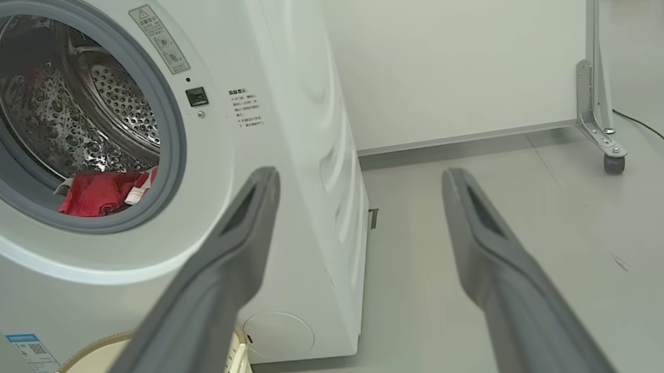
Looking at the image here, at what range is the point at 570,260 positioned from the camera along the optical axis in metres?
0.75

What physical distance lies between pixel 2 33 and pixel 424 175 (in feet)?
3.02

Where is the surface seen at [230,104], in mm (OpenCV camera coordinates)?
(-110, -90, 458)

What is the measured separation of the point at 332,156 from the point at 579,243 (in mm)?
504

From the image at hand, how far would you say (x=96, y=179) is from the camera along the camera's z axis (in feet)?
2.10

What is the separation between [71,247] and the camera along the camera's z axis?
608mm

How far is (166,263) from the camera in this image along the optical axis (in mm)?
597

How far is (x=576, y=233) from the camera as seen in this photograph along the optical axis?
0.81m

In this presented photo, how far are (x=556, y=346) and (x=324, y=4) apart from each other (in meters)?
0.99

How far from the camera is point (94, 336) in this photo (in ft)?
2.21

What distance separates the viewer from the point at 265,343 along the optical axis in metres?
0.65

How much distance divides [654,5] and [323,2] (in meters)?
2.19

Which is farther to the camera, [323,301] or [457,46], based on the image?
[457,46]

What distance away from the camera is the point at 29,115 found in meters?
0.64

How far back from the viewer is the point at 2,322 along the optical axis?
674 millimetres

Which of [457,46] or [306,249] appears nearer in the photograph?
[306,249]

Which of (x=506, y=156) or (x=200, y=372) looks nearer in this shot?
(x=200, y=372)

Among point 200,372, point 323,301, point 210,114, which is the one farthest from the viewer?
point 323,301

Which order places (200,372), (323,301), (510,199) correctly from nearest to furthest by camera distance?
(200,372), (323,301), (510,199)

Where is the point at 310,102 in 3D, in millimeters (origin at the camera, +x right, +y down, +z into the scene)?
(-31, -121, 600)

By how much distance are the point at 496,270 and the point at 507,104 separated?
1.06m

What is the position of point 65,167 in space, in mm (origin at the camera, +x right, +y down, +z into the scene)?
(-413, -30, 660)

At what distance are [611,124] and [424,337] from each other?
807 mm
